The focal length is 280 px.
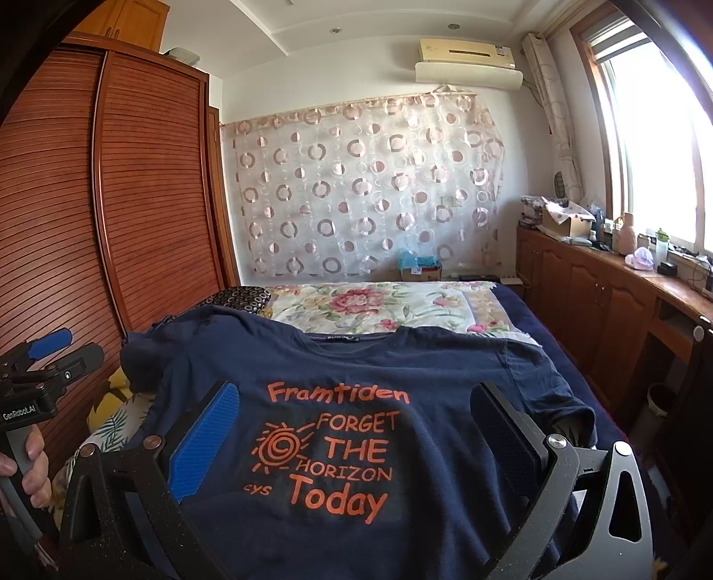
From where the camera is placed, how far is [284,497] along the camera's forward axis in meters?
0.212

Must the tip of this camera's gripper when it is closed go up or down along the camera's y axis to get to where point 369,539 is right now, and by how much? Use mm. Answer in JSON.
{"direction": "down", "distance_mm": 156}

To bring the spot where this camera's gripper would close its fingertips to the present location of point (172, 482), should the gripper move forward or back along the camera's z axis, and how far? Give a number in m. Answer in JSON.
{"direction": "back", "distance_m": 0.075}

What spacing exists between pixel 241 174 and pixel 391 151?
1308mm

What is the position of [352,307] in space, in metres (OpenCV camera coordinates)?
(-0.011, 0.010, 1.272)

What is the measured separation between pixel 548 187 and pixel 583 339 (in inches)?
54.31

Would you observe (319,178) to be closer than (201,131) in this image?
No

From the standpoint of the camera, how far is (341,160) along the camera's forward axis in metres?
1.962

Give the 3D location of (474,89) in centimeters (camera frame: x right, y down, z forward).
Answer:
(96.5, -173.9, 156.9)

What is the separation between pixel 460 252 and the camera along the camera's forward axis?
2077mm

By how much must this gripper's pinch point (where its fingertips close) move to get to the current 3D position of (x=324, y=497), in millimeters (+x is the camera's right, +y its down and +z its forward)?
(-30, 142, 83)

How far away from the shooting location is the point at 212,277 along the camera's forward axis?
52.91 inches

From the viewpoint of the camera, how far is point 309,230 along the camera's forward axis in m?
2.209

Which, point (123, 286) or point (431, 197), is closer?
point (123, 286)

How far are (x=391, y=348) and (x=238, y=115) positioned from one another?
2.586 meters

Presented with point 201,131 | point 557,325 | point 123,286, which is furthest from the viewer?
point 557,325

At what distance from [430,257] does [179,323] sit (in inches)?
77.14

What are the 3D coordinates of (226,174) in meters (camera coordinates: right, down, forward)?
(-1.175, -1.194, 2.128)

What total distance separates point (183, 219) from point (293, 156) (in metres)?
1.249

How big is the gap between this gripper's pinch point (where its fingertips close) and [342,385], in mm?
251

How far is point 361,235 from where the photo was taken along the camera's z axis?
216.3cm

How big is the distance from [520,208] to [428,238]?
0.847 metres

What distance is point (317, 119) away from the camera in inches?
73.10

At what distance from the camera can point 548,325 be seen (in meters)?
1.565

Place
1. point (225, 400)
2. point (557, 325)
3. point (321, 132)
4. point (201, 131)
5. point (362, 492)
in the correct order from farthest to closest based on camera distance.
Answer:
point (321, 132)
point (557, 325)
point (201, 131)
point (362, 492)
point (225, 400)

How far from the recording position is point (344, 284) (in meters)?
1.589
